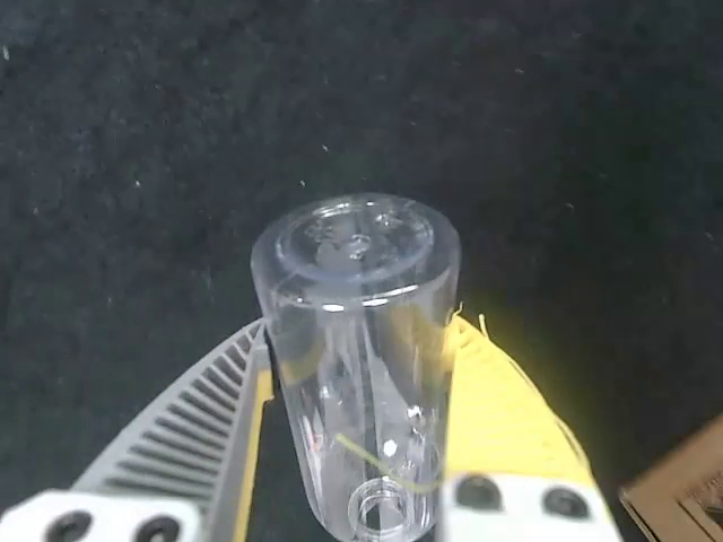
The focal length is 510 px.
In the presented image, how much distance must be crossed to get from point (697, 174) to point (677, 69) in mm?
33

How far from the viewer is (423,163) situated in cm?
15.4

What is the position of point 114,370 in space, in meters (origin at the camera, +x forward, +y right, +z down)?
(0.168, -0.076, 0.035)

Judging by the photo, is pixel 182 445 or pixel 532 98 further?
pixel 532 98

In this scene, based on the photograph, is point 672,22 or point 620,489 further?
point 620,489

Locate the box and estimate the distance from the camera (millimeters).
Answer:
(684, 486), 177 millimeters

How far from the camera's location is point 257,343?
118 mm

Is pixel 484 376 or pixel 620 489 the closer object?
pixel 484 376

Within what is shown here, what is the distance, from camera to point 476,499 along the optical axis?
3.04 inches

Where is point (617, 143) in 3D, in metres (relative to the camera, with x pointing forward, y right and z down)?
(0.155, 0.081, -0.036)

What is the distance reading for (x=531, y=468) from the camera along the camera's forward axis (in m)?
0.084

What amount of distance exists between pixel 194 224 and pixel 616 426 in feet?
0.538

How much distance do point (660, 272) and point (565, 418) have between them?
0.197ft

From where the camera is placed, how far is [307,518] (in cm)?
19.2

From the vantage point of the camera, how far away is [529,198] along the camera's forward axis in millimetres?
159

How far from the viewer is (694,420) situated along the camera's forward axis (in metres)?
0.189

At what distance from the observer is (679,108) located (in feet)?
0.504

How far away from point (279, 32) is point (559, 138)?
87mm
